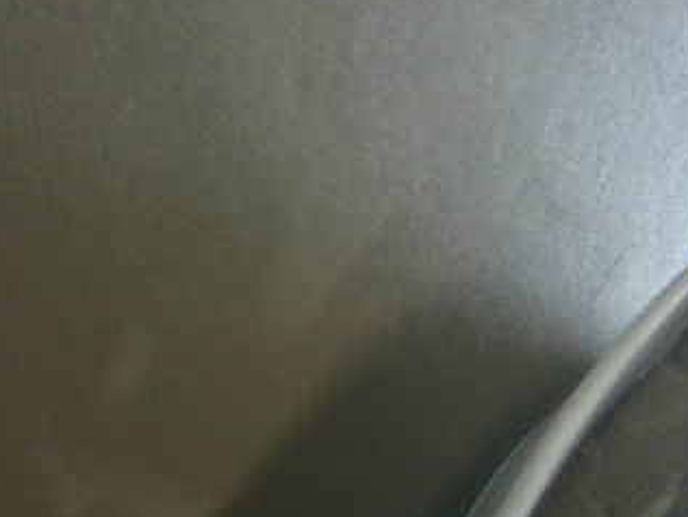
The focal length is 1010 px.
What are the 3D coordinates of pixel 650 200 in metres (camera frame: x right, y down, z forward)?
(0.063, -0.012, 0.205)

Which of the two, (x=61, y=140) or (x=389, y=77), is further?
(x=389, y=77)

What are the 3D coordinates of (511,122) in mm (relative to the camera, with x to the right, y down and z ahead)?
(28, -22, 165)

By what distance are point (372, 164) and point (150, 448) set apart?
50 millimetres

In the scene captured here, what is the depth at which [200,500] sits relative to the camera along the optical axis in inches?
5.70

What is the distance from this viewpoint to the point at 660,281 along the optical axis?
0.721ft

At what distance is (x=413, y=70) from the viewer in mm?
145

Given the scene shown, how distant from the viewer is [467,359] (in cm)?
17.8

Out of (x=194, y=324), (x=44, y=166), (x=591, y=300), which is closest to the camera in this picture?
(x=44, y=166)

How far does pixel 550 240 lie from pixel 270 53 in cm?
7.7

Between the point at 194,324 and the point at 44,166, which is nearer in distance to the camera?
the point at 44,166

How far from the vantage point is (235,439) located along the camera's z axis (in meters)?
0.145

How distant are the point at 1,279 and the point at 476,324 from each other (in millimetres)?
89

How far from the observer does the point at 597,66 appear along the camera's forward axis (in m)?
0.177

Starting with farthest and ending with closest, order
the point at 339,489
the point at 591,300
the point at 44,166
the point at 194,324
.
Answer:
1. the point at 591,300
2. the point at 339,489
3. the point at 194,324
4. the point at 44,166

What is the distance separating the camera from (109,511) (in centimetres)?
13.4

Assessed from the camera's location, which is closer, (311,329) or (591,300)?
(311,329)

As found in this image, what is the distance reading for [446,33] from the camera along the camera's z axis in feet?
0.484

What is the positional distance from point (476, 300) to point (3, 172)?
0.090 m

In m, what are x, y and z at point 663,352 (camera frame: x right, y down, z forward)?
(0.053, 0.016, 0.168)

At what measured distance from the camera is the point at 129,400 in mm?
130
